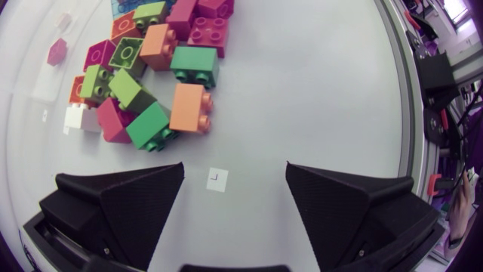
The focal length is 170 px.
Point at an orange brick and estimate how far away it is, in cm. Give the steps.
Pixel: (189, 106)
Edges: (188, 132), (195, 84)
Apparent span = √((195 − 188)² + (132 − 84)²) = 49 px
Real span ≈ 3.2 cm
Distance = focal length × real span / apparent span = 170 × 3.2 / 49 = 11.1 cm
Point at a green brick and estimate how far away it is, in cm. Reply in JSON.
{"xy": [147, 128], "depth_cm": 10.6}
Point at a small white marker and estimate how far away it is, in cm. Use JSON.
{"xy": [216, 179], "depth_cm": 13.2}
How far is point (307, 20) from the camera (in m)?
0.156
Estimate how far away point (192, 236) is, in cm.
12.4
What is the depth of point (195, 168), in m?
0.133
